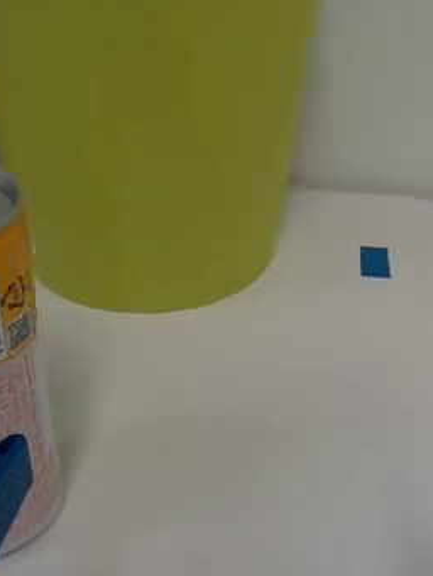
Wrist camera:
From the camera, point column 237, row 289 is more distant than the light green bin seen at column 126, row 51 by 11 centimeters.
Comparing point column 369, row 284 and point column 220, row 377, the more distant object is point column 369, row 284.
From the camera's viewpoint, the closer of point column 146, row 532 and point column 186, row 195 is point column 146, row 532.
